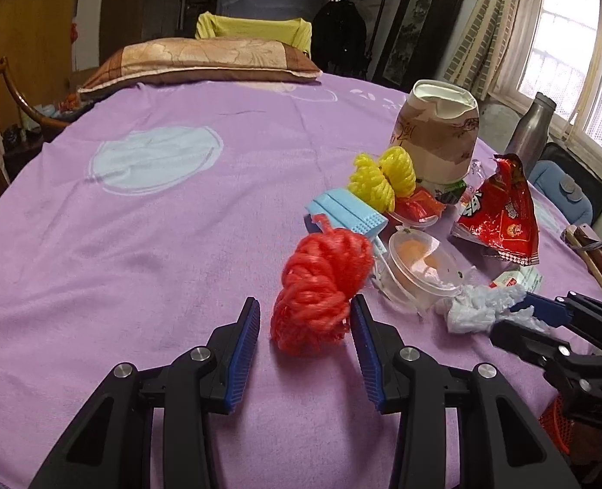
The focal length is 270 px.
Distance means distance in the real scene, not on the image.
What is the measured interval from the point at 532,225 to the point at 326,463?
24.3 cm

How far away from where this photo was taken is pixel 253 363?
0.403 ft

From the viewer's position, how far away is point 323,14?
5.869 ft

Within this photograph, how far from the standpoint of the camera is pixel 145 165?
0.23 m

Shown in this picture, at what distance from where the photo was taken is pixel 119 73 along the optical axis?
0.39 meters

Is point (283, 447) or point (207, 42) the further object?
point (207, 42)

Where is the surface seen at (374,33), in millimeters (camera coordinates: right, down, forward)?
(683, -1985, 1861)

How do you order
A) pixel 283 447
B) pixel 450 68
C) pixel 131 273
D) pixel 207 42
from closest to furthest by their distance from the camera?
pixel 283 447
pixel 131 273
pixel 207 42
pixel 450 68

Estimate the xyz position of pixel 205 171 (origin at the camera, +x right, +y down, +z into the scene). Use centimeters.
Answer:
(-9.2, -6.9, 23.7)

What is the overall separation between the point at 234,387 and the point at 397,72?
7.286ft

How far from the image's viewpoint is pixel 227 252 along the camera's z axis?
0.17 meters

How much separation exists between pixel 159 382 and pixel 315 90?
0.65 meters

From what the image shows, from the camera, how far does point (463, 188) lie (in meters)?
0.23

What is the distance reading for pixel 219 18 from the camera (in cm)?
88.3

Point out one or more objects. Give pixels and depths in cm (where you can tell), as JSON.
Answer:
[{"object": "pillow", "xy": [202, 59], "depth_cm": 46.9}, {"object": "red basket", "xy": [560, 427]}, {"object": "brown wallet", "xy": [599, 254]}, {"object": "purple tablecloth", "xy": [132, 262], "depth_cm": 15.0}, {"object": "steel bottle", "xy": [530, 133]}, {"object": "red net ball", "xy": [323, 280]}]

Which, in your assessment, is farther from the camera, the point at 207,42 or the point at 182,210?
the point at 207,42

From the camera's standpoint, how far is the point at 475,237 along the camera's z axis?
0.669ft

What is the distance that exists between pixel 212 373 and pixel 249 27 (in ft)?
4.65
